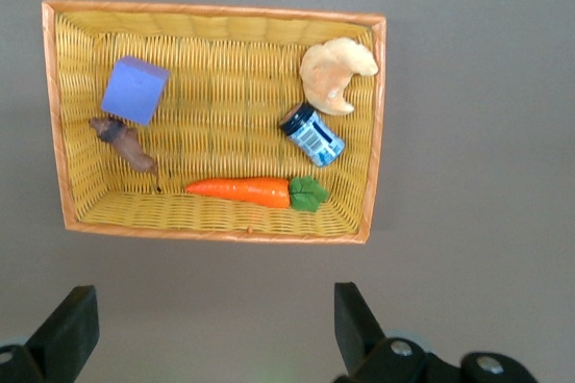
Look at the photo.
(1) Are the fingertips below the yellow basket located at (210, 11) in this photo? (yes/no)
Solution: Yes.
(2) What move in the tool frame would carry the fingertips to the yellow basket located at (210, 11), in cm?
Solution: left by 2.4; up by 17.3; forward by 31.3
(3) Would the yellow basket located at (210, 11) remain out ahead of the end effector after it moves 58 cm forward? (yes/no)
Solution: No.
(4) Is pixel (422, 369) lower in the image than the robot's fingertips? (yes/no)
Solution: Yes.
